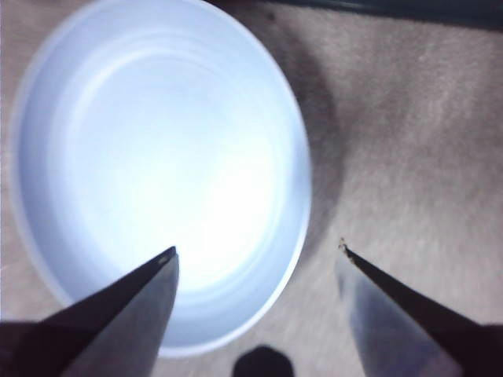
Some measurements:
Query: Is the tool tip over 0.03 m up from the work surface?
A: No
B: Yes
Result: B
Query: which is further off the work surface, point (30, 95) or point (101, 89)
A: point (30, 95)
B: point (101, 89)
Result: A
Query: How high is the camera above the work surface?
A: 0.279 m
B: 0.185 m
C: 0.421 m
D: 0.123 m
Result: B
